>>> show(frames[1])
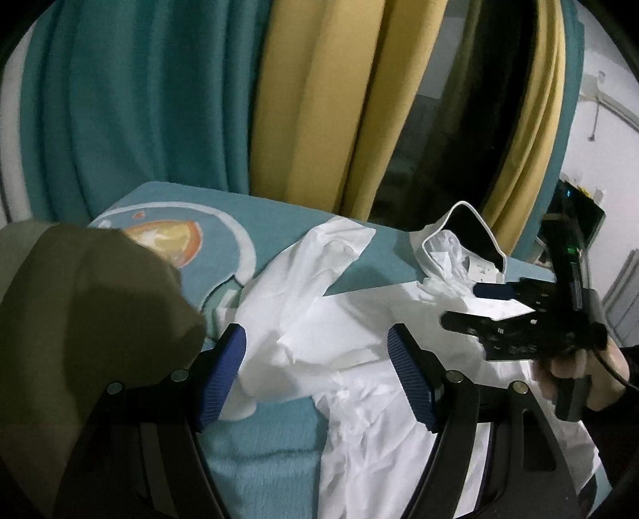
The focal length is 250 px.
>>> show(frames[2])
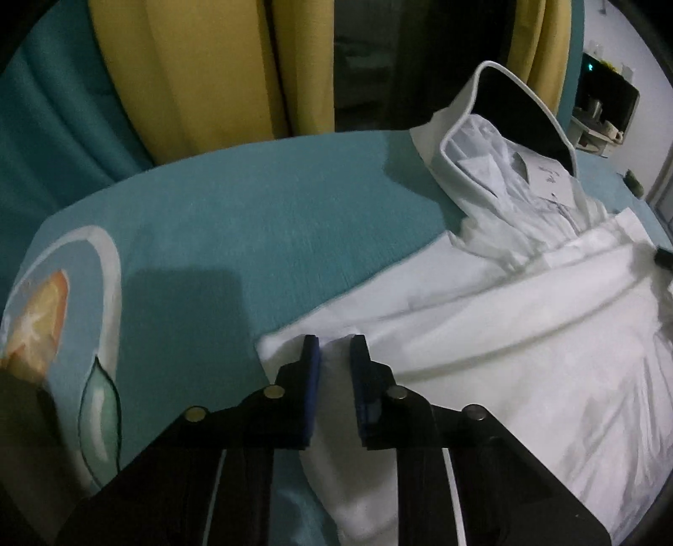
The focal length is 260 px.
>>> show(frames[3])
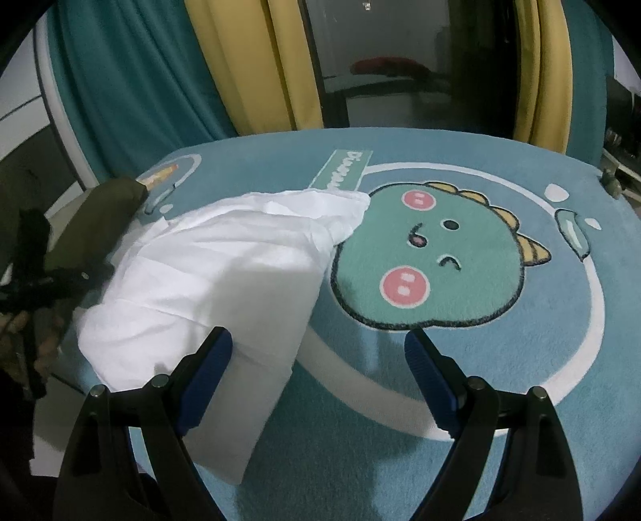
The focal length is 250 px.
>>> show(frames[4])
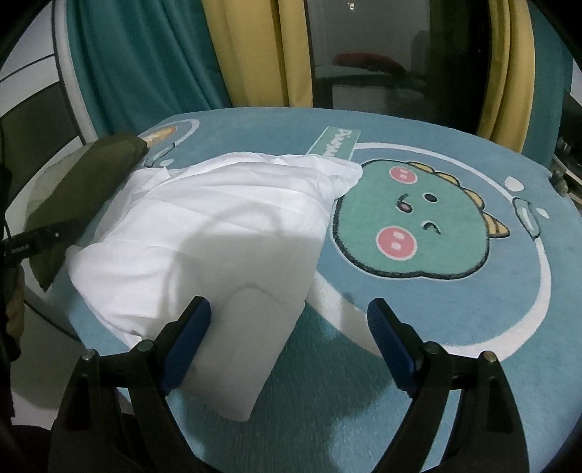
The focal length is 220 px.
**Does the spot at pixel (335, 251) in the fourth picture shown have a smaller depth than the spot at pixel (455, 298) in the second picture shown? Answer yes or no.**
no

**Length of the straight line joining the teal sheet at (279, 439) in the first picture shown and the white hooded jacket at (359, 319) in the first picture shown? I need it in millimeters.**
143

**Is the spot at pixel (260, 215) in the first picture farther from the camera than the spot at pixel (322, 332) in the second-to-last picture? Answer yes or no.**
yes

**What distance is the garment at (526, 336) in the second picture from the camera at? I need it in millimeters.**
123

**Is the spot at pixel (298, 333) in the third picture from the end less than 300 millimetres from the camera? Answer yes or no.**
yes

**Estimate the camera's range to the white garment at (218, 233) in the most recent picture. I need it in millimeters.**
143

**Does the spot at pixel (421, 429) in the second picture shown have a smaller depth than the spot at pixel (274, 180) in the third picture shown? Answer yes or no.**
yes

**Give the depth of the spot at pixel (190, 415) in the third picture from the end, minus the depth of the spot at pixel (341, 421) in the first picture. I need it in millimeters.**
-95

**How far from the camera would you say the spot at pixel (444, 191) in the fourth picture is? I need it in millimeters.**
210

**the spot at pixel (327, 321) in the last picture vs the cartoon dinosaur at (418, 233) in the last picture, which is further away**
cartoon dinosaur at (418, 233) in the last picture

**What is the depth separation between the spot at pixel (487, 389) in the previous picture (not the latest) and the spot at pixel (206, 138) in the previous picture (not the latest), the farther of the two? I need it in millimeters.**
498

